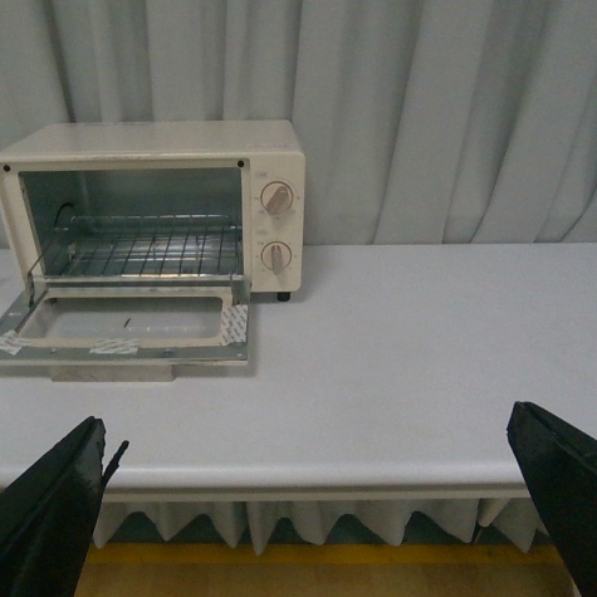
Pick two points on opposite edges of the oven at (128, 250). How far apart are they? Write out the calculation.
Real size ≈ 34.4 cm
Edges: (13, 250), (302, 250)
Apparent size = 302 - 13 = 289 px
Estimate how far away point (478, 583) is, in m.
0.933
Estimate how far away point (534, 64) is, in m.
0.653
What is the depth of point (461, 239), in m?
0.799
